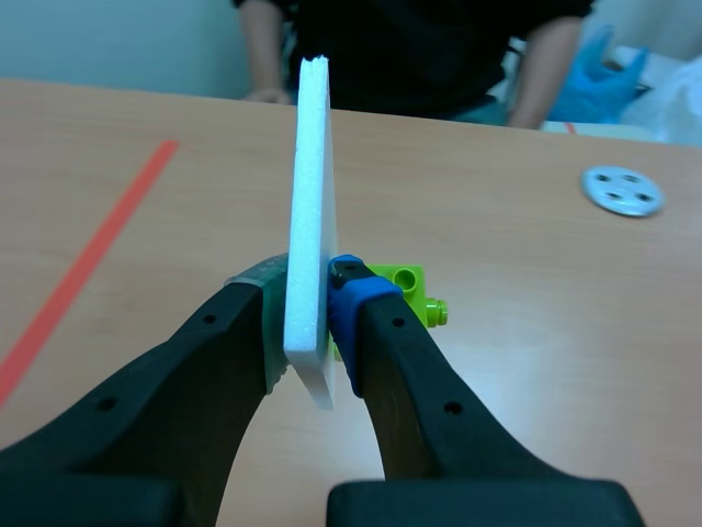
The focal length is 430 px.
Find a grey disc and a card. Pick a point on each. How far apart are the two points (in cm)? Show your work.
Grey disc: pixel (622, 190), depth ≈ 44.8 cm
Card: pixel (309, 220), depth ≈ 10.2 cm
Offset across the image ≈ 29.7 cm
Depth offset = 44.8 − 10.2 = 34.6 cm
Total distance = √(offset across the image² + depth offset²) = √(29.7² + 34.6²) = 45.6 cm
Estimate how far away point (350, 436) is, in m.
0.292
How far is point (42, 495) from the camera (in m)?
0.050
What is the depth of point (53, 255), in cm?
36.2
